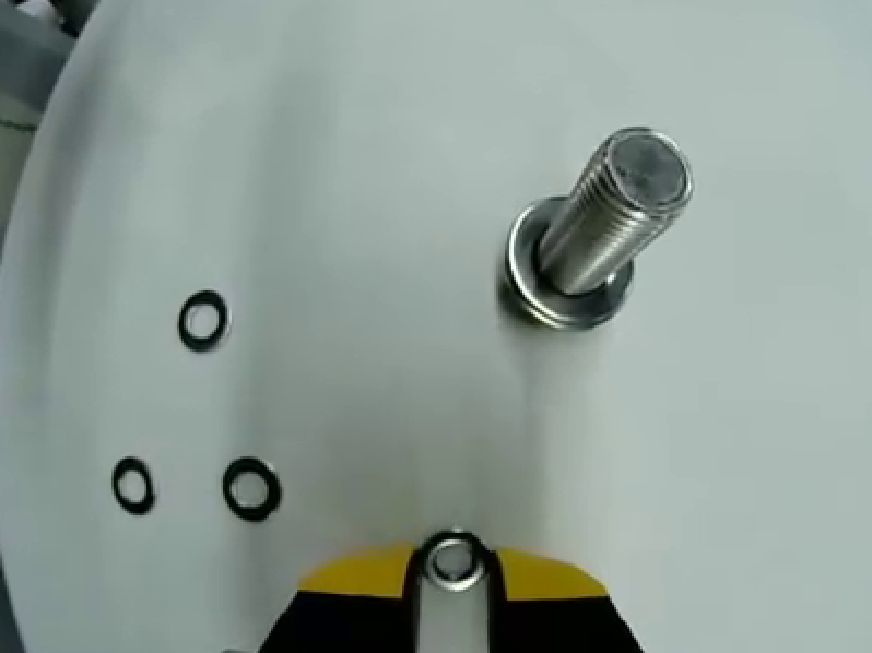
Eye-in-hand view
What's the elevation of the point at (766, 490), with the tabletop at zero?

0.0 inches

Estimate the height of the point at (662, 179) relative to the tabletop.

2.6 inches

